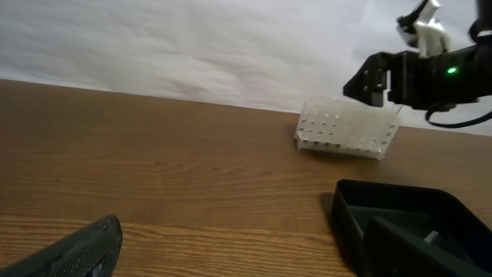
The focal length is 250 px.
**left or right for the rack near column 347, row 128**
right

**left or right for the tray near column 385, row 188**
right

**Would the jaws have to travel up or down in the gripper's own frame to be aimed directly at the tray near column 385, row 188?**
down

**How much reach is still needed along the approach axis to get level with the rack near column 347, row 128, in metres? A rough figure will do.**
approximately 0.38 metres

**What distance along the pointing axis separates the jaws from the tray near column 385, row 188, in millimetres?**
approximately 231 millimetres

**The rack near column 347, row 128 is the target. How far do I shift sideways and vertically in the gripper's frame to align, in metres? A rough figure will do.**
0.18 metres to the right, 0.12 metres down

